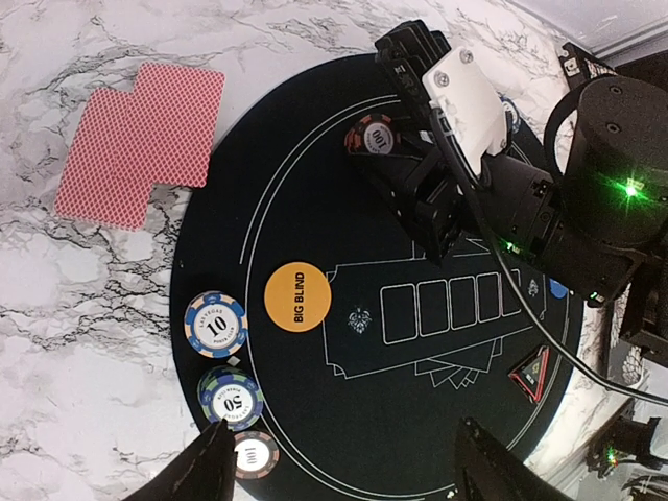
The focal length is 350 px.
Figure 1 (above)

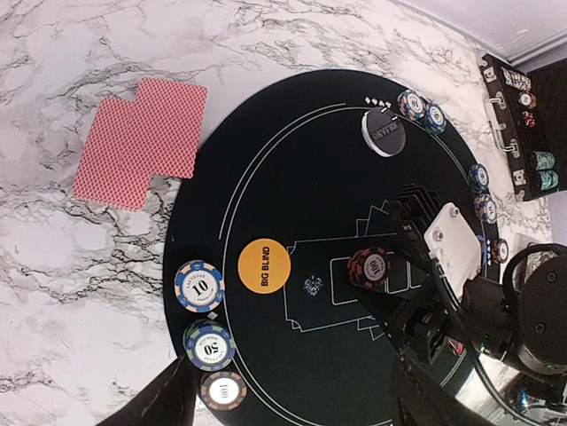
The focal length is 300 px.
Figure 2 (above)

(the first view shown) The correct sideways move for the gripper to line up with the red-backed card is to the left.
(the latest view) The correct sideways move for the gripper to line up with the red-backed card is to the left.
